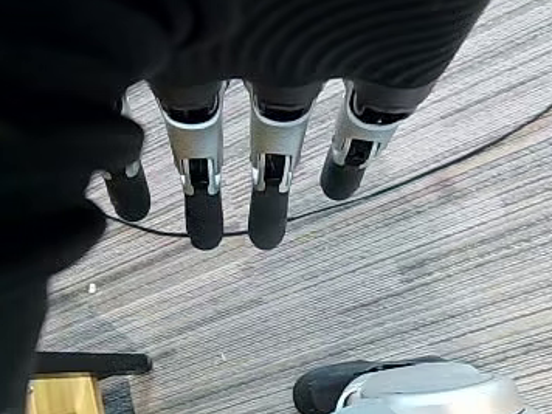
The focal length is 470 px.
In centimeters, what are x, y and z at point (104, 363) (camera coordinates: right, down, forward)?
(-20.3, 18.5, 52.4)

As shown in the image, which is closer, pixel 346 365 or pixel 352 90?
pixel 352 90

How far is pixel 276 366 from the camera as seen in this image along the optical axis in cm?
55.4

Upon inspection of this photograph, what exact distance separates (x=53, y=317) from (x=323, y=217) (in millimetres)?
428

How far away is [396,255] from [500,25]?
291 millimetres

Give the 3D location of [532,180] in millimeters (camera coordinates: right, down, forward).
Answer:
(273, -26, 528)

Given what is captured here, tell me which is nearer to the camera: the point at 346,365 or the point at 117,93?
the point at 117,93

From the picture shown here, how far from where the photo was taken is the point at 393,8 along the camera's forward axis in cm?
6.9

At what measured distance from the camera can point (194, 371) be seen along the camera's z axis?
22.90 inches

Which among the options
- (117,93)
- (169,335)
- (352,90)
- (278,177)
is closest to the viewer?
(117,93)

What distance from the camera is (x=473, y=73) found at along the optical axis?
577mm

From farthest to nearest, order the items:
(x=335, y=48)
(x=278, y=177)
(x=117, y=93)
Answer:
(x=278, y=177), (x=335, y=48), (x=117, y=93)

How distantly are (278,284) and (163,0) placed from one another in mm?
546

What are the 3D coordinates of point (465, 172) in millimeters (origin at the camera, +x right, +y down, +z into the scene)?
(212, -37, 550)

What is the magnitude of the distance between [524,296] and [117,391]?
513 mm

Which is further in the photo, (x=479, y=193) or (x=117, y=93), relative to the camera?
(x=479, y=193)

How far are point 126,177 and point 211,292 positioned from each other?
50.3cm

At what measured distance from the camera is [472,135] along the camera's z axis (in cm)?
55.9

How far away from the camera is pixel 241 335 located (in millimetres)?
576

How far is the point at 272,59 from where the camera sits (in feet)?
0.247

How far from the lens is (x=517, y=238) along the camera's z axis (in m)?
0.516

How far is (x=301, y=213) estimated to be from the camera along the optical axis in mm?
595

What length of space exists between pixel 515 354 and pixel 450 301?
0.080 metres
